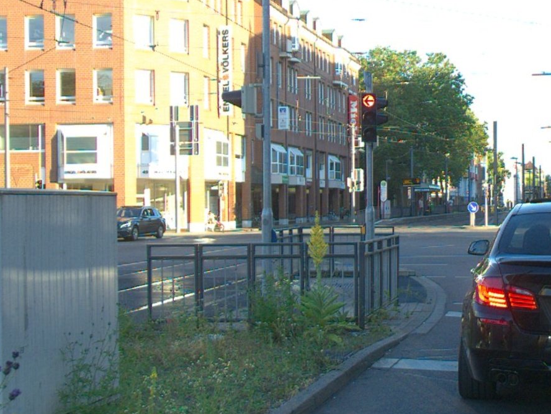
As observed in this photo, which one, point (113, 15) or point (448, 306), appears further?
point (113, 15)

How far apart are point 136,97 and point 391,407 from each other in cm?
5863

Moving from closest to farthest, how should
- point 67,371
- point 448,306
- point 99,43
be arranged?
point 67,371 < point 448,306 < point 99,43

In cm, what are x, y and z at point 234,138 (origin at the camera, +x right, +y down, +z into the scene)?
(-286, -473, 7326)

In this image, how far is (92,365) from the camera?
17.1 ft

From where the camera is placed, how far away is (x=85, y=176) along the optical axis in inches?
2527

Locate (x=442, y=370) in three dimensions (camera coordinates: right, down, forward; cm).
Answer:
(148, 138, 883)

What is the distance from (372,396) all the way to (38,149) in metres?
60.1

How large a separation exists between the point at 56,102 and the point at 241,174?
50.2ft

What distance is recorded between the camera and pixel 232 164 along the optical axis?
73207 mm

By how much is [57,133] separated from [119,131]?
4045 mm

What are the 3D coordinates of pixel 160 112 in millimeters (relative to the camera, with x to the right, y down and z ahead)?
(-7230, -5726, 65445)

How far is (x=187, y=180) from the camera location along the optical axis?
66478 millimetres

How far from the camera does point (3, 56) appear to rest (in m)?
66.0

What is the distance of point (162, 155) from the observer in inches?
2553

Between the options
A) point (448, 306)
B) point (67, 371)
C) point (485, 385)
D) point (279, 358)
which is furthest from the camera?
point (448, 306)

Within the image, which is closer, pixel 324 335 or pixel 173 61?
pixel 324 335

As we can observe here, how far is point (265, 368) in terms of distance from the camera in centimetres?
836

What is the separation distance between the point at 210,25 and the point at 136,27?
597 centimetres

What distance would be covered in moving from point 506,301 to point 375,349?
10.2 ft

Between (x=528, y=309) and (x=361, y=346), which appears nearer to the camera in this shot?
(x=528, y=309)

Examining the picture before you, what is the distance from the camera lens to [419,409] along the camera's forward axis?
7.32 metres

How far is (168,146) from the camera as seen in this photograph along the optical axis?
6509 cm
